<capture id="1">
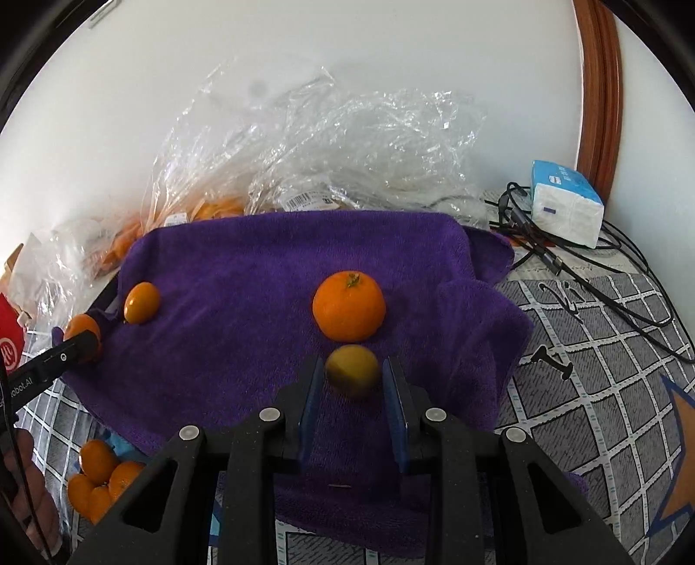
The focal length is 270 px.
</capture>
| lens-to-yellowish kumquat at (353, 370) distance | 111 millimetres |
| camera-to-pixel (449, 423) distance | 70 millimetres |
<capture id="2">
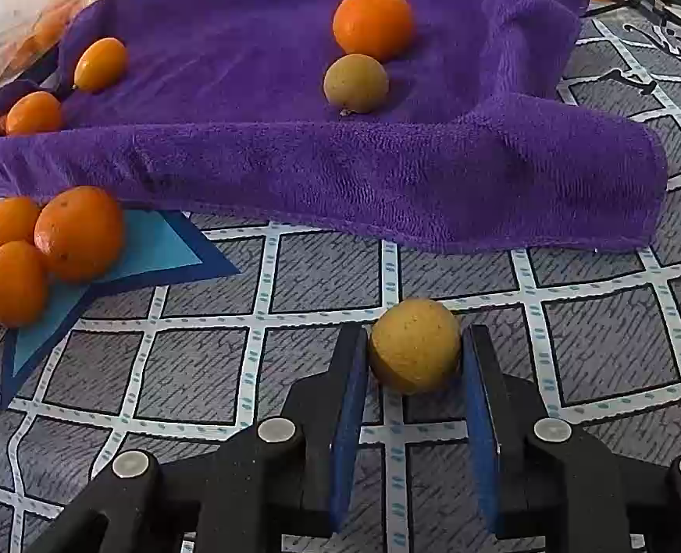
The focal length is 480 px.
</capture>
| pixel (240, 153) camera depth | 163 millimetres |
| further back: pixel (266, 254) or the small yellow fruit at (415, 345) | pixel (266, 254) |
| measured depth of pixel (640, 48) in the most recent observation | 204 millimetres |
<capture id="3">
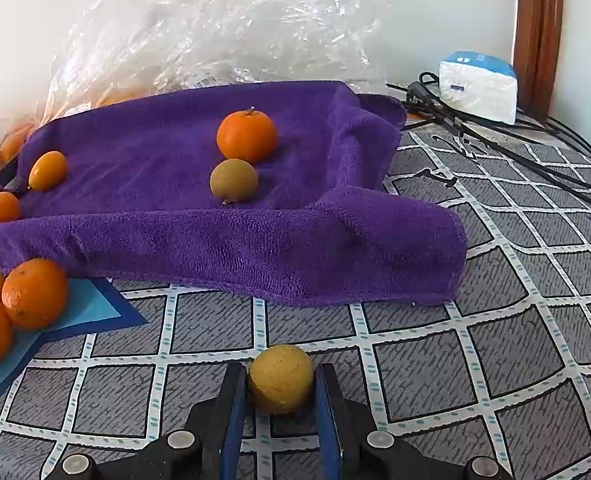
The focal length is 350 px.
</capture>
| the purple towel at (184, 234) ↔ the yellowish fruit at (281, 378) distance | 80 millimetres |
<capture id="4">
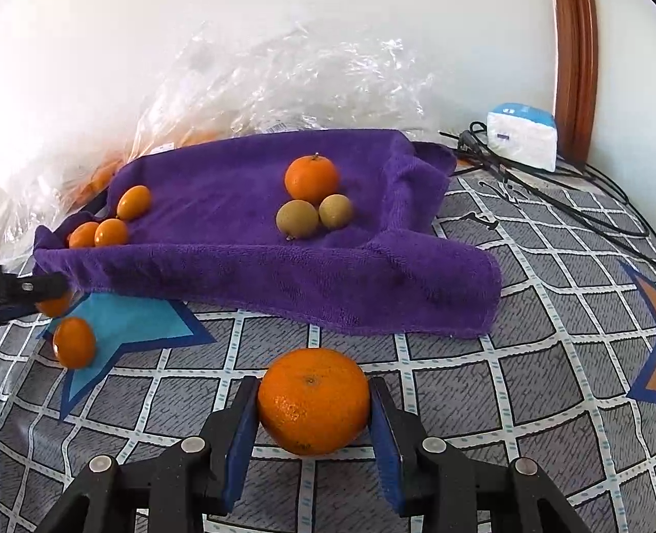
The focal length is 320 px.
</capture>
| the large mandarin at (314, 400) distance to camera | 95 millimetres |
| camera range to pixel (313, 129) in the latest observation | 333 millimetres |
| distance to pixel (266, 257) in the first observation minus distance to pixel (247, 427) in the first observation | 164 millimetres |
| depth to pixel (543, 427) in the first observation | 103 millimetres |
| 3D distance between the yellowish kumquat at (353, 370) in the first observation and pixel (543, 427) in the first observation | 108 millimetres |
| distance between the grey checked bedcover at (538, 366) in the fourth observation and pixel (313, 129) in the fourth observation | 313 millimetres |
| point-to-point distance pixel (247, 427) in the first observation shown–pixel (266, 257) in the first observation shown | 186 millimetres |
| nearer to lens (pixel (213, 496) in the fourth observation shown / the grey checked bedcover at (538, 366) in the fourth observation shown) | pixel (213, 496) in the fourth observation shown |
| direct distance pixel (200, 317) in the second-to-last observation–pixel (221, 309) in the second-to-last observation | 10 millimetres |
